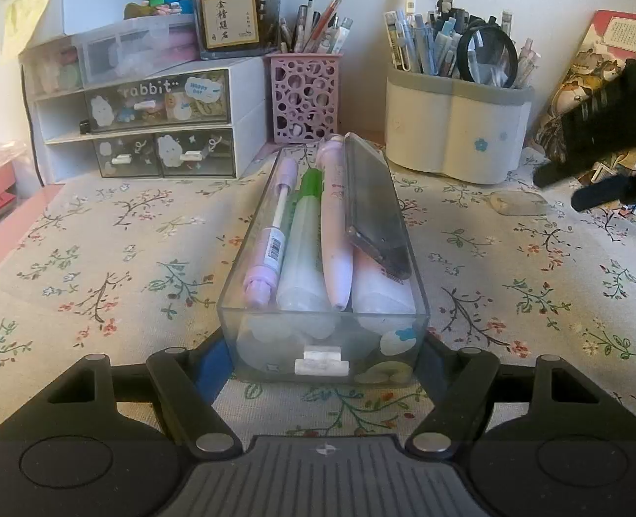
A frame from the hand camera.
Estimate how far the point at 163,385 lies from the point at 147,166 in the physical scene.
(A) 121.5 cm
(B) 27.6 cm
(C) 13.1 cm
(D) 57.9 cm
(B)
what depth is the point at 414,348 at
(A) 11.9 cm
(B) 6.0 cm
(A)
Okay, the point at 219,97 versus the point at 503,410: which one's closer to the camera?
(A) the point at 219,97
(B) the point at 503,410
(B)
